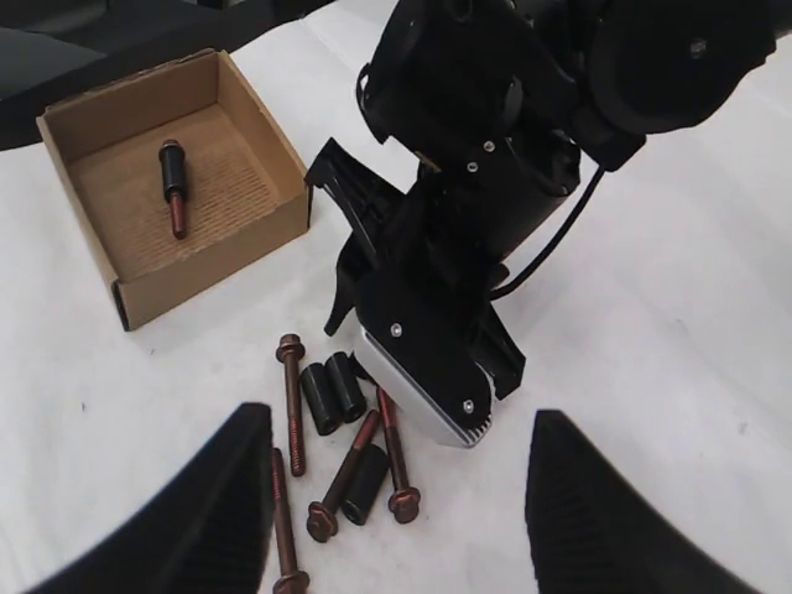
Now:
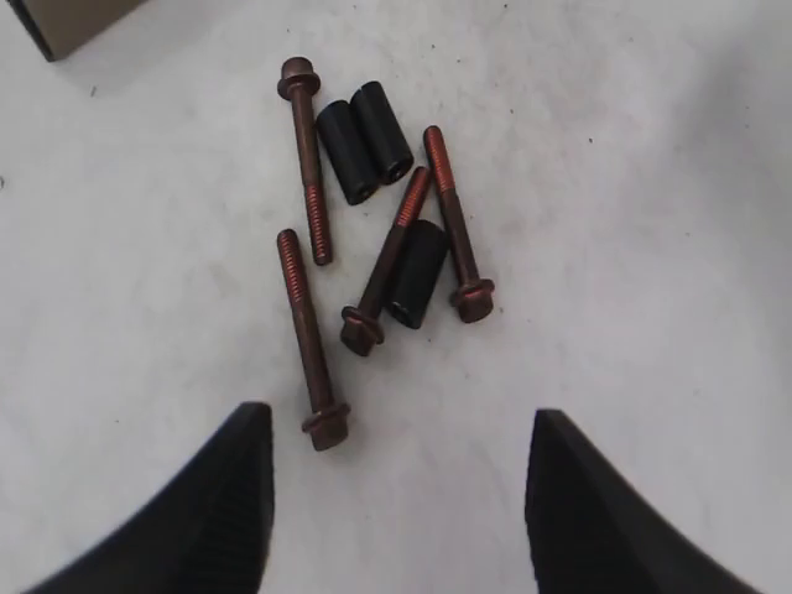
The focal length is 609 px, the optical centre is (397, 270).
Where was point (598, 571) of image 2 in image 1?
on the gripper
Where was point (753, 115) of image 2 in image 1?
[598, 342]
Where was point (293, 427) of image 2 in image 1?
hidden
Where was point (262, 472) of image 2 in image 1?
on the gripper
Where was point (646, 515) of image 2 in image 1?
on the gripper
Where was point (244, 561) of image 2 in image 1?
on the gripper
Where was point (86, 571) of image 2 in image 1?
on the gripper
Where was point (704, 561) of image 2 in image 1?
on the gripper
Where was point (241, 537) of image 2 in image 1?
on the gripper
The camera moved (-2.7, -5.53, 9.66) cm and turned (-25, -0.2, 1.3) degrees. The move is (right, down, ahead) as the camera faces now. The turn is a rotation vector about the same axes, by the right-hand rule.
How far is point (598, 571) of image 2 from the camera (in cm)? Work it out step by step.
Match in image 1: it moves with the camera, so can't triangulate
Depth ≈ 8.5 cm
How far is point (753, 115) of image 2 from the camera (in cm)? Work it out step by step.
Match in image 1: (598, 342)
Lens distortion: small
Without the rotation = (598, 342) rotated by (25, 0.2, -1.3) degrees = (609, 64)
Shift in x = 609 − 753 = -144 px
Pixels from centre = 609 − 397 = 212 px
Depth = (focal length × move right − pixels from centre × move ahead) ÷ shift = (609 × (-2.7) − 212 × 9.66) ÷ (-144) = (-1644.3 − 2047.92) ÷ (-144) = -3692.22 ÷ (-144) = 25.6 cm
